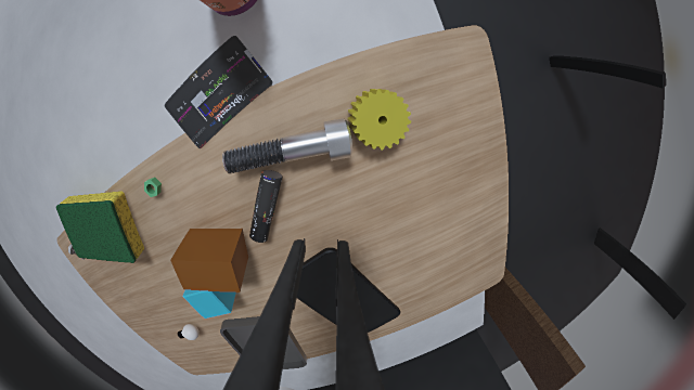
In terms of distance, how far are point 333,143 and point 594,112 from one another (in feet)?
6.584

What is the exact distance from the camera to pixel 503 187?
25.9 cm

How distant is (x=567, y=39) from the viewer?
841mm

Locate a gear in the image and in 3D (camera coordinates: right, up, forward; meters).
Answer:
[371,114], at (0.018, 0.060, 0.180)

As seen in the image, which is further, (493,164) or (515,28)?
(515,28)

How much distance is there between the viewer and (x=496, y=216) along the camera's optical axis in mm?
276

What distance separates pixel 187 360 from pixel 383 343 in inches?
14.08

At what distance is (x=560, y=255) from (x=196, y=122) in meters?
2.548

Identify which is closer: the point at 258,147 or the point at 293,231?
the point at 258,147

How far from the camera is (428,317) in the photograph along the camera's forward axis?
0.344 m

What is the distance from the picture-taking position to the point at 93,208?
0.162 meters

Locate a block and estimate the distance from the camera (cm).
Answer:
(211, 260), 18.3 cm

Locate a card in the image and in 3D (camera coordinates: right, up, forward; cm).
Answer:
(217, 91), at (-10.4, 8.3, 17.2)

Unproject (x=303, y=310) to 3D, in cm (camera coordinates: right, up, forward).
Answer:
(-5.5, -14.5, 29.1)

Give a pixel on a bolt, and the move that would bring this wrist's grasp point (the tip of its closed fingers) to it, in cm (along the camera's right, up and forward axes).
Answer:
(293,147), offset (-2.6, 6.0, 5.1)

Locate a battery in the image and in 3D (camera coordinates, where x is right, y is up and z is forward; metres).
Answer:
(265, 205), at (-0.068, -0.009, 0.203)

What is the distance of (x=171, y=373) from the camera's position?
0.350 meters

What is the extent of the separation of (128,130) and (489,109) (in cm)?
35.0

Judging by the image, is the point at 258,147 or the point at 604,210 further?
the point at 604,210

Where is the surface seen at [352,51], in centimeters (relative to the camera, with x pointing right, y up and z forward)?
(0.5, 11.4, 17.8)

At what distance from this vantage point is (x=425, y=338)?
0.375 metres

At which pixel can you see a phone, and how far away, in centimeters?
(323, 291), 27.0 centimeters

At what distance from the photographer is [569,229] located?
150.2 cm
